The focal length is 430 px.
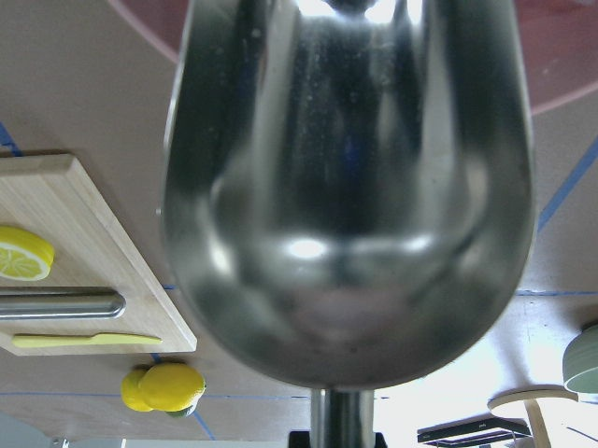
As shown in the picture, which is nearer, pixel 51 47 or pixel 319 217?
pixel 319 217

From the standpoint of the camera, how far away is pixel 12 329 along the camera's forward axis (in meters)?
0.491

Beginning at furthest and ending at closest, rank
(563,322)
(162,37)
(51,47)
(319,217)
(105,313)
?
(563,322), (105,313), (51,47), (162,37), (319,217)

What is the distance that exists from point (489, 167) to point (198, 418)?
3.095 feet

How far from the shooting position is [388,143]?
101 millimetres

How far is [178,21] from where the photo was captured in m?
0.133

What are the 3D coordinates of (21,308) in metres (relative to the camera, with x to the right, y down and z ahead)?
(-0.264, 0.081, 0.408)

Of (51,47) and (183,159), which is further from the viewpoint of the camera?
(51,47)

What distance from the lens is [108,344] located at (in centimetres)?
53.1

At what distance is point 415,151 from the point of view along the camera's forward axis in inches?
3.99

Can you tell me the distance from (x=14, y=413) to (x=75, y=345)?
1.744 ft

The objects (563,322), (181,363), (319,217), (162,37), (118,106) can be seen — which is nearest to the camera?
(319,217)

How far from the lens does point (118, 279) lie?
0.403 meters

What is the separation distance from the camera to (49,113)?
10.56 inches

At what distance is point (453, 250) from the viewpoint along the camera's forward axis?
0.327ft

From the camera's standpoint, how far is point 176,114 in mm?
104

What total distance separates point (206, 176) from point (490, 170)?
6.7 centimetres

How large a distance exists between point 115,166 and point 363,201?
255 millimetres

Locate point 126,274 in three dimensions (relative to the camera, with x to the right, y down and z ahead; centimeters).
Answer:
(-15.9, 4.8, 39.6)

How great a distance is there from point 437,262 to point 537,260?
0.361 meters

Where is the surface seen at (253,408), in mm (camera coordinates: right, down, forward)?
(-90, 362, 841)

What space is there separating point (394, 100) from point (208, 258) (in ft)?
0.188

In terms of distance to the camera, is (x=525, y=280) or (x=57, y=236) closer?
(x=57, y=236)
